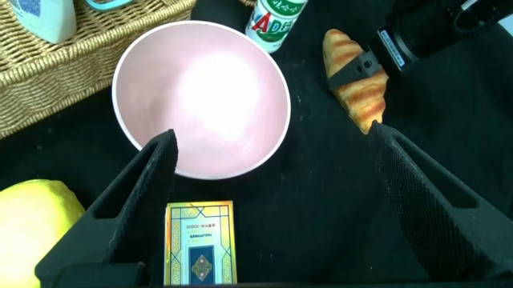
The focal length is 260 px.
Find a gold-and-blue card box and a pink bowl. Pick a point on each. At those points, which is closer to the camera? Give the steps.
Gold-and-blue card box: at (200, 240), depth ≈ 22.6 cm
Pink bowl: at (200, 85), depth ≈ 27.9 cm
Comparison: 22.6 < 27.9
Closer to the camera: gold-and-blue card box
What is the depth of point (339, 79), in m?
0.318
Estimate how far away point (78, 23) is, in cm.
26.8
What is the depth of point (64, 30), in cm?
24.1
